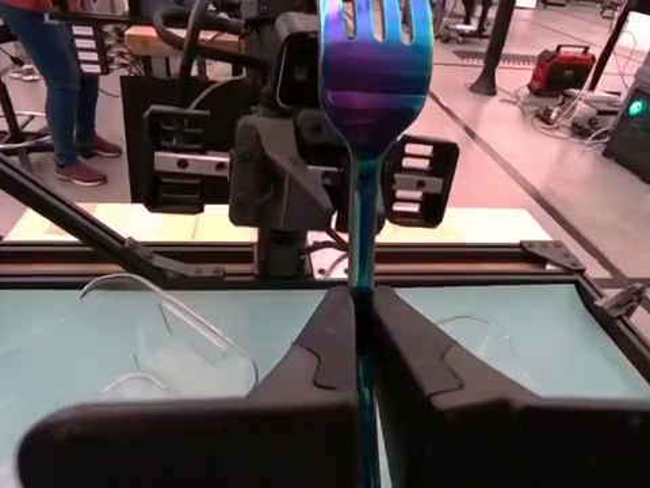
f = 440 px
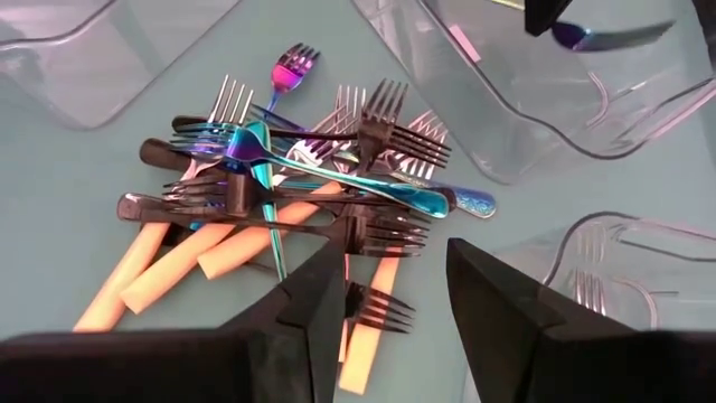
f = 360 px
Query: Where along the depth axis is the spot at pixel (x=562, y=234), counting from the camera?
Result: 11.4 inches
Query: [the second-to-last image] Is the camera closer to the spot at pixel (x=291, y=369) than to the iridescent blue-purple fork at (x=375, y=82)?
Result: yes
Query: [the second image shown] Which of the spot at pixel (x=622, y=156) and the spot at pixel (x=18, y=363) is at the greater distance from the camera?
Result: the spot at pixel (x=622, y=156)
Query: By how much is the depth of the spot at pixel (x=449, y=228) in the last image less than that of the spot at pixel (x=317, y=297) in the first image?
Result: 8.4 inches
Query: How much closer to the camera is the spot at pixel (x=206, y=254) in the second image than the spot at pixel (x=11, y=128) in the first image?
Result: 85.2 inches
